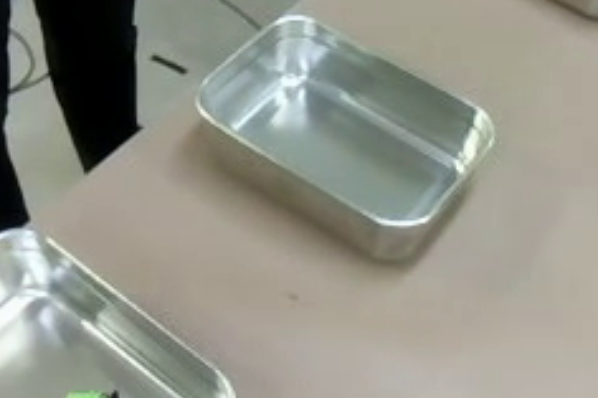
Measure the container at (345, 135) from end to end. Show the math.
Actual size ~ 18.6 cm
Opposite edges: (226, 63), (455, 200)
Apparent size = sqrt((455 - 226)**2 + (200 - 63)**2) = 267 px
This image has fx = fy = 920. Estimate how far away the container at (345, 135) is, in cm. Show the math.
Depth = focal length * actual size / apparent size = 920 * 18.6 / 267 = 64.1 cm
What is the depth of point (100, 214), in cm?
60.5
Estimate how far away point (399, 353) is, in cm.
55.7
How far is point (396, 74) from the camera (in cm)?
64.6
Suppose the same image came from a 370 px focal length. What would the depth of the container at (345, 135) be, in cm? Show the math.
Depth = focal length * actual size / apparent size = 370 * 18.6 / 267 = 25.8 cm
